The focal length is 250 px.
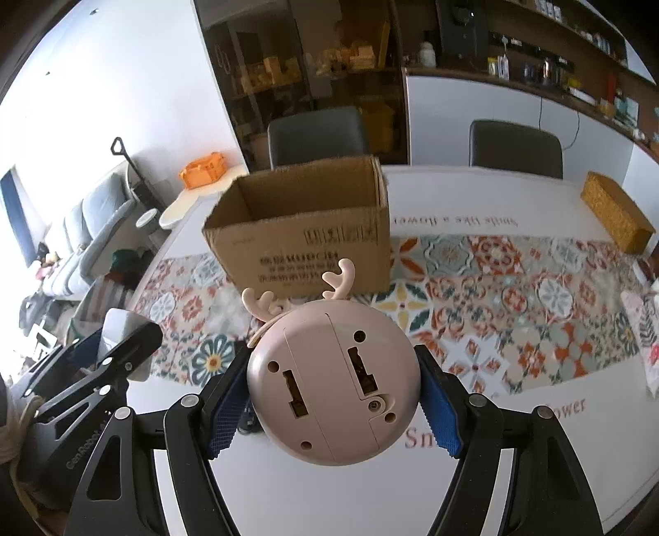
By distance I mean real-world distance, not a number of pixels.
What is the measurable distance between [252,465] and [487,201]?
645 millimetres

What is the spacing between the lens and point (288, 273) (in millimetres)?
338

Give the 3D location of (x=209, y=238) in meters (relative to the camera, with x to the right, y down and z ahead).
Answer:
(-0.159, -0.058, 0.296)

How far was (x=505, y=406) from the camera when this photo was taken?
229mm

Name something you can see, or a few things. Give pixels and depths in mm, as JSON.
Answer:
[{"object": "pink deer gadget", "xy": [332, 382], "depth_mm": 84}]

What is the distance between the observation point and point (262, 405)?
0.08m

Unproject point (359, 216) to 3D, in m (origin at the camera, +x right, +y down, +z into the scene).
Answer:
(0.027, -0.070, 0.255)

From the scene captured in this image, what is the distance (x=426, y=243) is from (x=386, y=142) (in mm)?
962

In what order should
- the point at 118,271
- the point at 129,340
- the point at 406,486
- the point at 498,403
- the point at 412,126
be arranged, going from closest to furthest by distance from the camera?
the point at 129,340 < the point at 406,486 < the point at 498,403 < the point at 118,271 < the point at 412,126

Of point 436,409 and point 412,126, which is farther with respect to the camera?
point 412,126

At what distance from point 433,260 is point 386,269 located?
124mm

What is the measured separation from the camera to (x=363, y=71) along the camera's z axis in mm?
835

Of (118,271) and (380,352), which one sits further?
(118,271)

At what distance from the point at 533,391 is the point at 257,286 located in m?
0.42

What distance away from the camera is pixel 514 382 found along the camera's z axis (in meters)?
0.24

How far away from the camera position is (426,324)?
12.79 inches

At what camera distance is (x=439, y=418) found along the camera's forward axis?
73 millimetres

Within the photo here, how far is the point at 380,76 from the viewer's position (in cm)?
86.5
